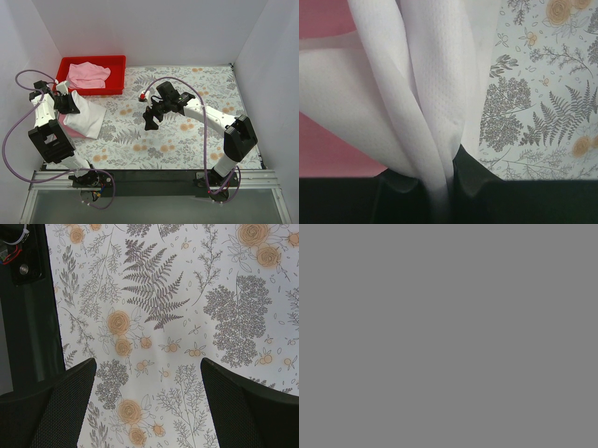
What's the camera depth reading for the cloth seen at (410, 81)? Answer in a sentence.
The estimated depth of the cloth seen at (410, 81) from the camera is 0.096 m.
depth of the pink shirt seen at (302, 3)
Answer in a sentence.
Relative to the camera, the pink shirt seen at (302, 3) sits at a depth of 0.192 m.
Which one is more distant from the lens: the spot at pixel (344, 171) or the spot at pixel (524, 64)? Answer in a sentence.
Comparing the spot at pixel (524, 64) and the spot at pixel (344, 171), the more distant object is the spot at pixel (524, 64).
